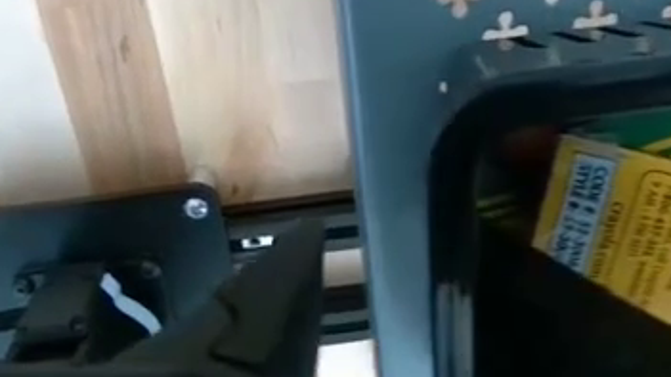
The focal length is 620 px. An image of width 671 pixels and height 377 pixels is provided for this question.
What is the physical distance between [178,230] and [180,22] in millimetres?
88

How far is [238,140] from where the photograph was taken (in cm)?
27.9

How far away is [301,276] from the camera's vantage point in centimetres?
8.2

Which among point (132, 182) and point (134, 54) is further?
point (132, 182)

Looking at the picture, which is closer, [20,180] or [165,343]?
[165,343]

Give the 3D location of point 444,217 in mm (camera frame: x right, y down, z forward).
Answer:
(14, 4, 82)

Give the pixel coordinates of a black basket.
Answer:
(488, 201)

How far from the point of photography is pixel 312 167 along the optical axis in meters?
0.289

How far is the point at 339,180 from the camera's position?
0.293 meters

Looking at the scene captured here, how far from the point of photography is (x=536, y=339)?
0.075m

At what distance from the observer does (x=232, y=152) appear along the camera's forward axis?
28.1cm

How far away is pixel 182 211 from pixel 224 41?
0.243ft

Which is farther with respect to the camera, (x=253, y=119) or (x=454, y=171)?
(x=253, y=119)

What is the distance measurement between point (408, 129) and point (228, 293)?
4.9 cm

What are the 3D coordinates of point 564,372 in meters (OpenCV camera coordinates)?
(0.025, 0.020, 0.068)

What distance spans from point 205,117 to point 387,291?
169 millimetres

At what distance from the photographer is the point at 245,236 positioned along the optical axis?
284 millimetres

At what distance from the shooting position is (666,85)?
7.5cm
